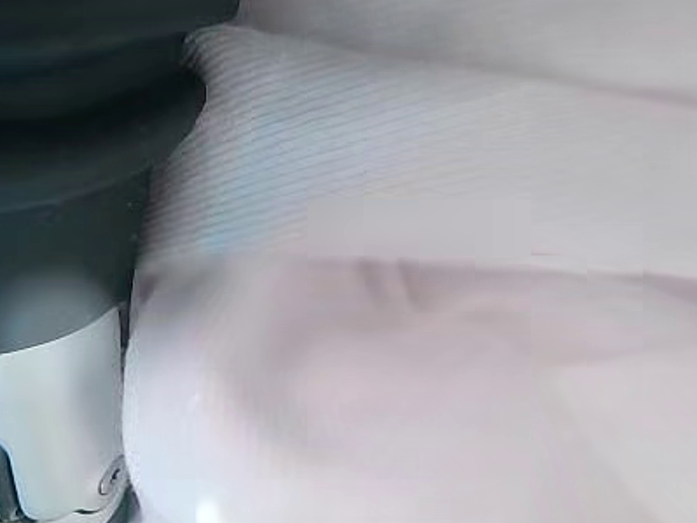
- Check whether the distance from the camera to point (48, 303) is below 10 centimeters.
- yes
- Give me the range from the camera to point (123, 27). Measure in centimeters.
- 6.2 centimeters
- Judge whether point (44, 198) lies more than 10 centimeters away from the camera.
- no
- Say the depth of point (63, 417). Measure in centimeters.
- 8.8 centimeters
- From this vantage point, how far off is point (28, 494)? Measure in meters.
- 0.093 meters
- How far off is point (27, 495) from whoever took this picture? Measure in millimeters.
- 93 millimeters
